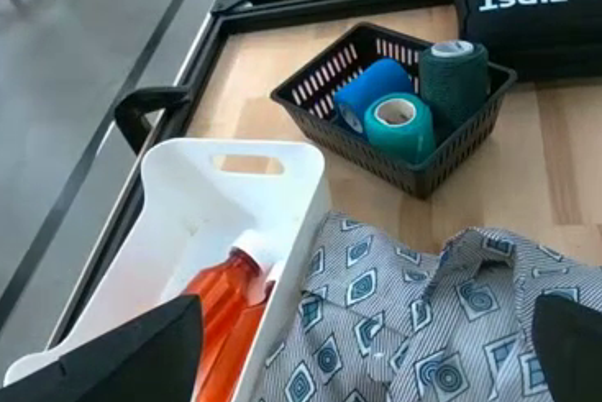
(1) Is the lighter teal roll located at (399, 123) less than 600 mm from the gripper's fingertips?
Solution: yes
